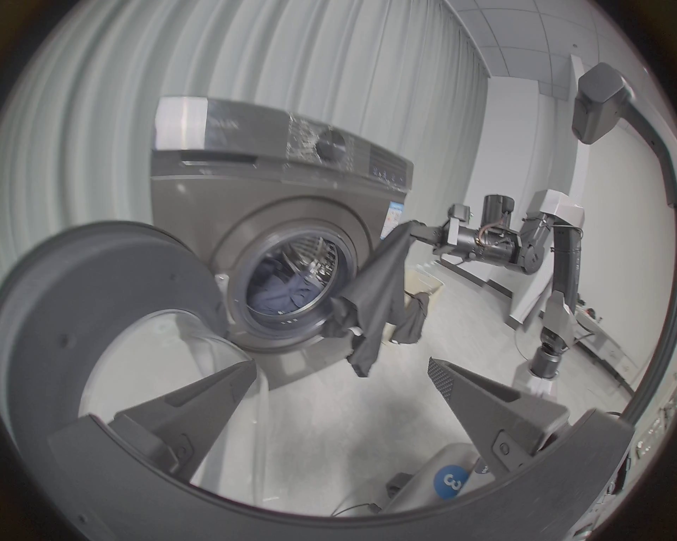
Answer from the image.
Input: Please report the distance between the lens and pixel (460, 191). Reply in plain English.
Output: The camera is 1.849 m from pixel (460, 191).
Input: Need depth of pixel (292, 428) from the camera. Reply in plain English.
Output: 0.497 m, roughly.
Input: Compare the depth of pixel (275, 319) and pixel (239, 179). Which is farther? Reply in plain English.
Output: Pixel (275, 319), I'd say.
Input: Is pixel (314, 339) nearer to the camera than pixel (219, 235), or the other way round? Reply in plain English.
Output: Pixel (219, 235) is nearer.
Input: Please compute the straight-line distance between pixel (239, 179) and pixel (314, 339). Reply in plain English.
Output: approx 0.508 m
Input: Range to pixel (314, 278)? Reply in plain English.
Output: Its depth is about 0.654 m.
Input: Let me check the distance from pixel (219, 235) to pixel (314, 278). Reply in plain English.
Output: I get 0.402 m.
